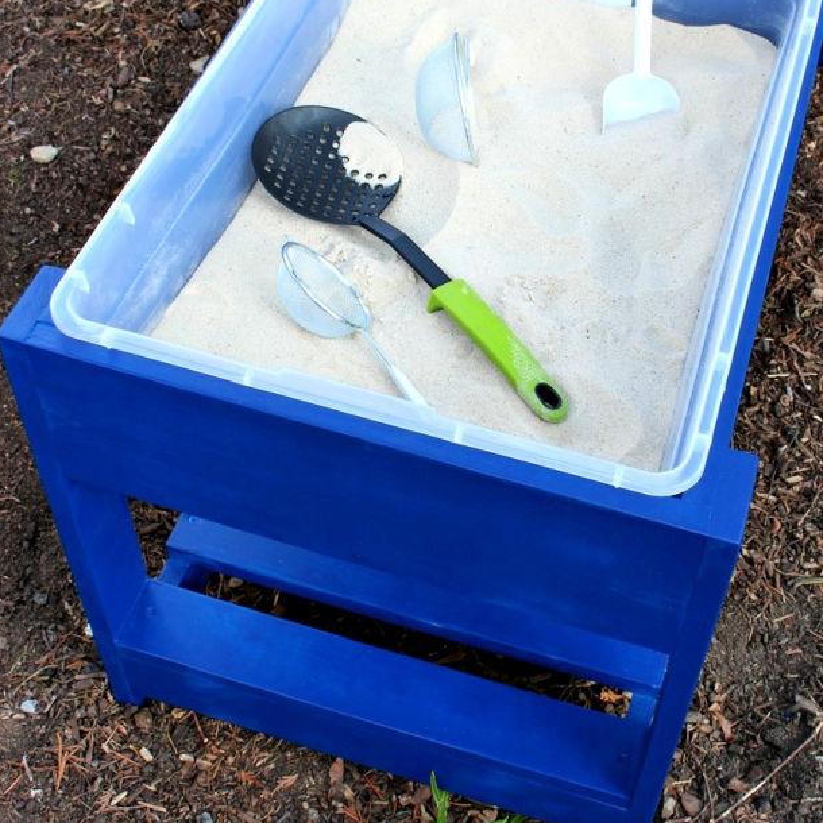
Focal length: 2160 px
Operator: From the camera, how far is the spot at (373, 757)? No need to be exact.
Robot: 2.11 metres
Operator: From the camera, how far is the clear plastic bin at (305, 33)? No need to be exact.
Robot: 2.13 metres
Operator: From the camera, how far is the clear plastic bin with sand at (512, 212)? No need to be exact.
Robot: 2.02 metres
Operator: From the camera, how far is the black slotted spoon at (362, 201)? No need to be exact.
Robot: 2.00 metres
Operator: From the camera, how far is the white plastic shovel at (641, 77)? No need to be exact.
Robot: 2.09 metres
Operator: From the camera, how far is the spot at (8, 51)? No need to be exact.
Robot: 2.79 metres
